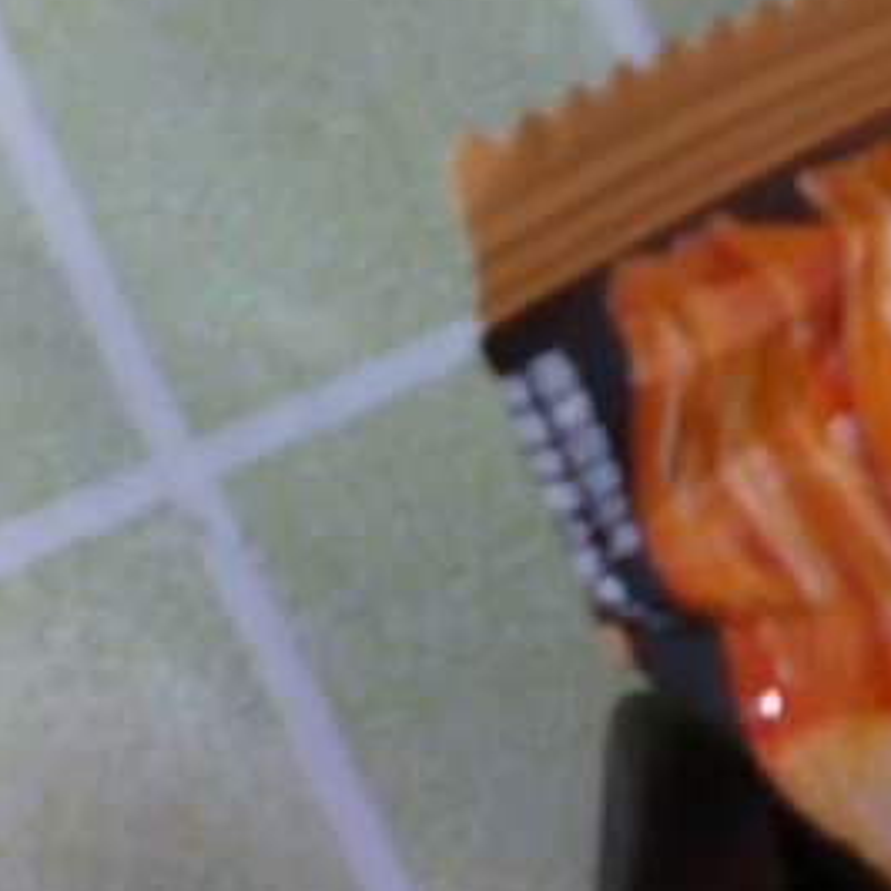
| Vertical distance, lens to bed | 13.0 cm |
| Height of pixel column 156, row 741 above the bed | 0.0 cm |
